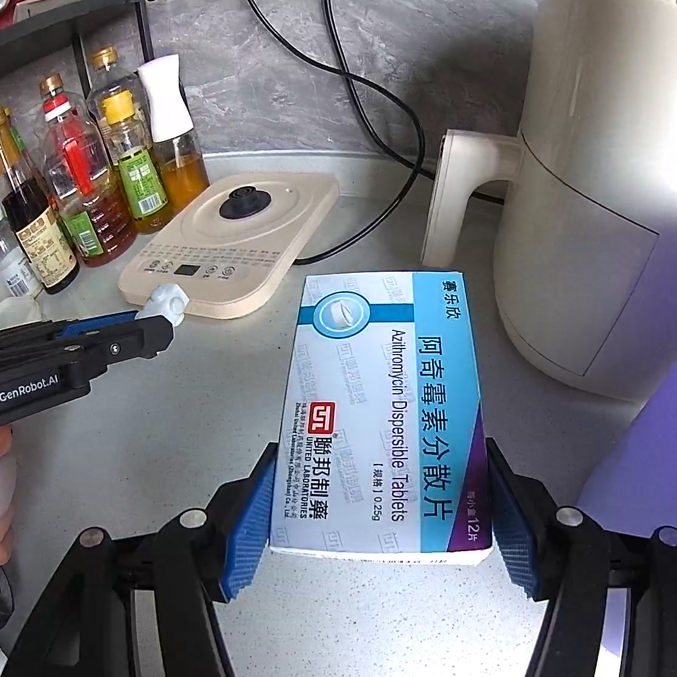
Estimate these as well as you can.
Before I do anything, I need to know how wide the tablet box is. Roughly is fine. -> 62 millimetres
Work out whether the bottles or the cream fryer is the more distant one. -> The bottles
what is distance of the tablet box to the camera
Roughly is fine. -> 114 millimetres
